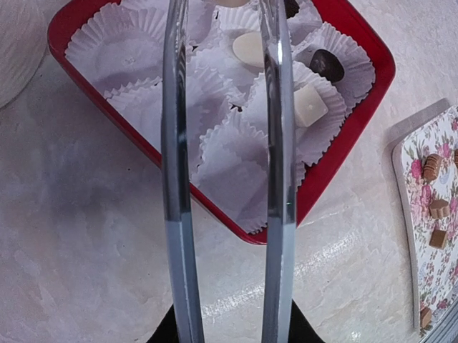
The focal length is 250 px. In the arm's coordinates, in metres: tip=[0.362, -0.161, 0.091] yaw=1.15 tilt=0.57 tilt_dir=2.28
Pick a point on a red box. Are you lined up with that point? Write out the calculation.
Red box: at (338, 12)
Where the gripper would land: (202, 249)
Gap right in the image ≈ 0.103 m
Gap up in the image ≈ 0.181 m
Image right, in the arm's axes = (cos(yaw), sin(yaw)) = (cos(1.15), sin(1.15)) = (0.408, 0.913)
Image up, in the arm's axes = (-sin(yaw), cos(yaw)) = (-0.913, 0.408)
Move = gap right · image right + gap up · image up = 0.103 · (0.408, 0.913) + 0.181 · (-0.913, 0.408) = (-0.123, 0.168) m
Target = tip + move = (0.362, -0.161) + (-0.123, 0.168) = (0.239, 0.007) m
Distance to move = √((-0.123)² + 0.168²) = 0.208 m
Lined up (within 0.02 m)? 0.208 ≥ 0.02, so no
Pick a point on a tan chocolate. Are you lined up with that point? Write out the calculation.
Tan chocolate: at (433, 163)
Where the gripper would land: (202, 249)
Gap right in the image ≈ 0.258 m
Gap up in the image ≈ 0.061 m
Image right, in the arm's axes = (cos(yaw), sin(yaw)) = (cos(1.15), sin(1.15)) = (0.408, 0.913)
Image up, in the arm's axes = (-sin(yaw), cos(yaw)) = (-0.913, 0.408)
Move = gap right · image right + gap up · image up = 0.258 · (0.408, 0.913) + 0.061 · (-0.913, 0.408) = (0.050, 0.260) m
Target = tip + move = (0.362, -0.161) + (0.050, 0.260) = (0.412, 0.099) m
Distance to move = √(0.050² + 0.260²) = 0.265 m
Lined up (within 0.02 m)? 0.265 ≥ 0.02, so no
